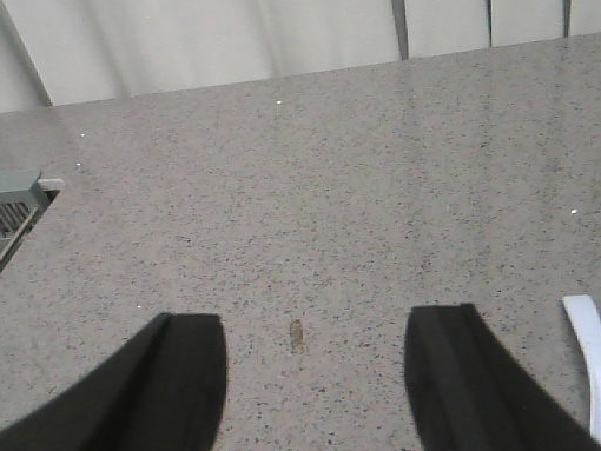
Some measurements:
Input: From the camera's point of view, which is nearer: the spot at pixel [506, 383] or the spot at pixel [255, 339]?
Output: The spot at pixel [506, 383]
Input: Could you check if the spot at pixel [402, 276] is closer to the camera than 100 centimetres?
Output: Yep
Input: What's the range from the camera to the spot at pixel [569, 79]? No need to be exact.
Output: 59 centimetres
